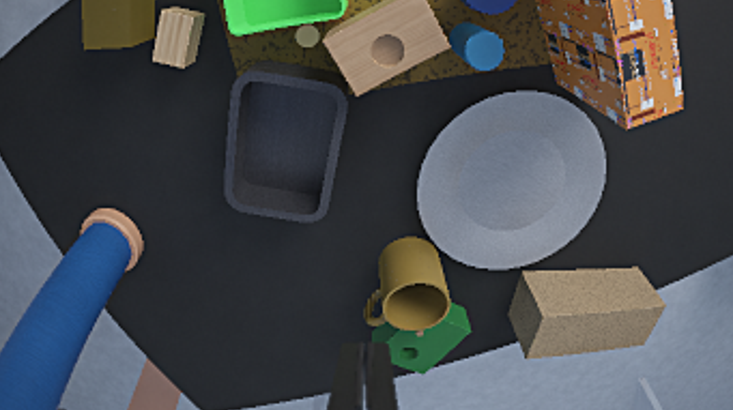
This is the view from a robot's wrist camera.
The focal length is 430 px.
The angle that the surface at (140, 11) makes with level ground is 89 degrees.
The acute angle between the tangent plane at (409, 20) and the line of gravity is 90 degrees.
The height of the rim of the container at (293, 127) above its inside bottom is 1.8 in.
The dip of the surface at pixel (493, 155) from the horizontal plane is 0 degrees.
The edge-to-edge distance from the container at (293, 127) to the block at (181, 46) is 2.3 in.
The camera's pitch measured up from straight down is 30 degrees.
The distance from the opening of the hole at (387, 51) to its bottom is 0.3 in.
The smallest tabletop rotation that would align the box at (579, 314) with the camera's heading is 86 degrees.
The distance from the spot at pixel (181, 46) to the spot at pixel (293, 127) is 5.6 in.
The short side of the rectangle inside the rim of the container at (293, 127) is 3.6 in.
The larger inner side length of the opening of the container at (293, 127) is 5.1 in.
